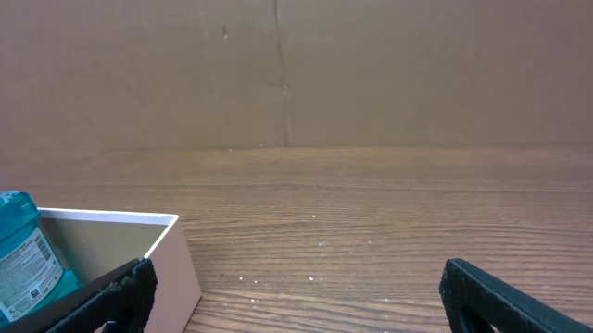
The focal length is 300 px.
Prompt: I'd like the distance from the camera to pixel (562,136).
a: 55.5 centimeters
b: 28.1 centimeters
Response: a

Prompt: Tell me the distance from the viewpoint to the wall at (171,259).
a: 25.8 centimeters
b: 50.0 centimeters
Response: a

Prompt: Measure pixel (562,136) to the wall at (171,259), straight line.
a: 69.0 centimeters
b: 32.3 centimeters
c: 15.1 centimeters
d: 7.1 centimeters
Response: a

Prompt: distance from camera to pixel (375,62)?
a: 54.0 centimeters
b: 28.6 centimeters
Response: a

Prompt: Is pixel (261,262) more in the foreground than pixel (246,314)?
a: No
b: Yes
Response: a

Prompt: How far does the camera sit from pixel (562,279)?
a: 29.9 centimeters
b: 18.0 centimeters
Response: a

